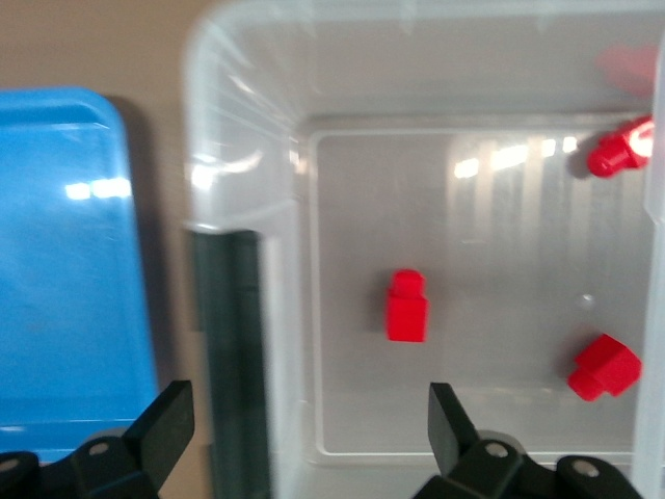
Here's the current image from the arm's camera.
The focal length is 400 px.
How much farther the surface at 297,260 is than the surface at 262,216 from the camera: 103 mm.
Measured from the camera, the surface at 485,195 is 352 mm away.
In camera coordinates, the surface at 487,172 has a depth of 348 mm.
